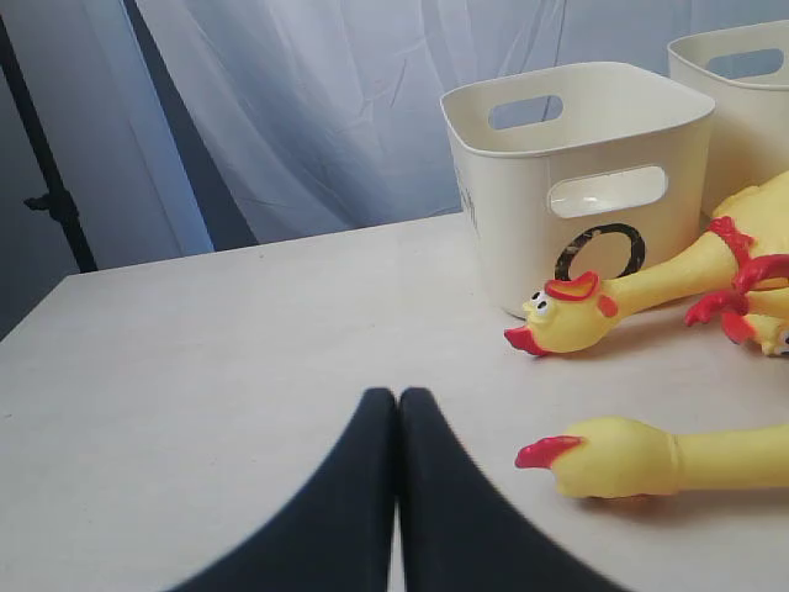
Prompt: In which lateral direction, left or right, does the rubber chicken at pixel (607, 456) sit relative to the gripper?
Response: right

Prompt: How far does the hand need to go straight ahead to be even with the rubber chicken at pixel (607, 456)?
Response: 14.0 cm

Prompt: How much should the hand move up or down, in its own frame, to line up with the rubber chicken at pixel (607, 456)?
Response: down 11.5 cm

